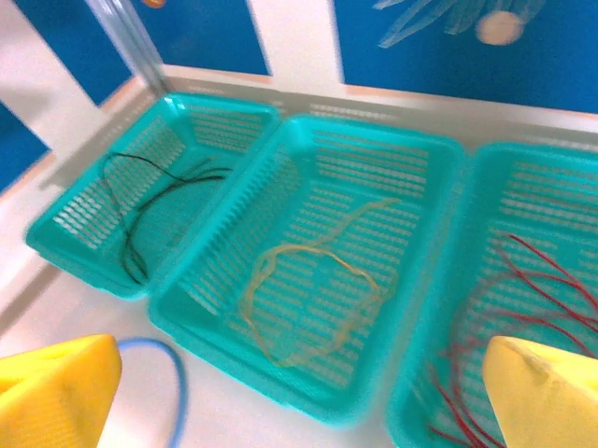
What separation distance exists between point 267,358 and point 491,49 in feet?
1.41

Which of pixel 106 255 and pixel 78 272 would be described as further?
pixel 106 255

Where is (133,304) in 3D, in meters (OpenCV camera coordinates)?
(-0.241, 0.119, 0.538)

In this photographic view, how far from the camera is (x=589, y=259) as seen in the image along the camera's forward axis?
0.42 m

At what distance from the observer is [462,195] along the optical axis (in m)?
0.40

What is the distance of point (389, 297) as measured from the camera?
45.2 centimetres

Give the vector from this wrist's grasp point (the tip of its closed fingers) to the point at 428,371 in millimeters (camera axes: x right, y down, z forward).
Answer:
(127, 112, 264)

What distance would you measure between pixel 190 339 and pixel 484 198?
0.38 meters

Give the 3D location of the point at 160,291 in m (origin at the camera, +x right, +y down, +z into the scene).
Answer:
(-0.153, 0.076, 0.410)

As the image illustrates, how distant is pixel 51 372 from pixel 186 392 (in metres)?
0.42

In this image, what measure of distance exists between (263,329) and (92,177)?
36.9 cm

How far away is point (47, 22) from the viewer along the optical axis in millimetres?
547

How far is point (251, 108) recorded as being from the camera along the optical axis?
0.58m

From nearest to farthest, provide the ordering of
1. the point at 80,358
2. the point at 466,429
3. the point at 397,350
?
the point at 80,358
the point at 397,350
the point at 466,429

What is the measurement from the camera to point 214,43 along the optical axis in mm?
586

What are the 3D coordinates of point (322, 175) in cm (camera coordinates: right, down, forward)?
(4.1, -7.6, 58.4)

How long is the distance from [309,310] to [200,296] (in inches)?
5.42

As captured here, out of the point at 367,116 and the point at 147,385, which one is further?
the point at 367,116

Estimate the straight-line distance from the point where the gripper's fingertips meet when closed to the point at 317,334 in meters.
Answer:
0.37

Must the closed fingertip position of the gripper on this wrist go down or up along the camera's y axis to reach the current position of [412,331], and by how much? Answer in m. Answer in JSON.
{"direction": "down", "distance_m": 0.063}

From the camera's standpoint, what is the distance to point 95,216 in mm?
596

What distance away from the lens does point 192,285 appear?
443 mm

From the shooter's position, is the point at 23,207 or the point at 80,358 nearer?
the point at 80,358

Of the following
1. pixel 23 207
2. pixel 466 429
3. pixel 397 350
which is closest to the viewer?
pixel 397 350

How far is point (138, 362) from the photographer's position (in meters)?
0.48

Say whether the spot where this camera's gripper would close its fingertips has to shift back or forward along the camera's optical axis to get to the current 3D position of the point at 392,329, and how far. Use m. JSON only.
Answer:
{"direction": "forward", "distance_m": 0.235}

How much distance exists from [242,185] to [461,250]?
11.01 inches
